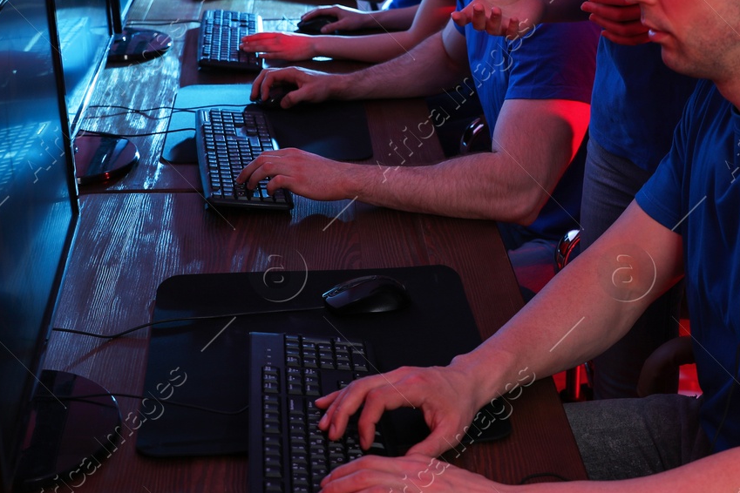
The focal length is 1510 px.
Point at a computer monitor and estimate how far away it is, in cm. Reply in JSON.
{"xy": [3, 235], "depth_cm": 125.3}
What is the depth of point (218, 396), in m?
1.443
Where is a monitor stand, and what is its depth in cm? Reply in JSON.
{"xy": [44, 428], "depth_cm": 137.4}
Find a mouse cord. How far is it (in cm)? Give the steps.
Position in the image: (179, 320)
Endpoints: (51, 328), (324, 306)
Size in pixels = sqrt((324 - 51)^2 + (328 - 306)^2) = 274 px
Physical size ≈ 28.8 cm
Depth = focal length * physical size / size in pixels = 1510 * 28.8 / 274 = 158.7 cm
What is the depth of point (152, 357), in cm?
150.8
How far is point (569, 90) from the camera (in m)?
2.025
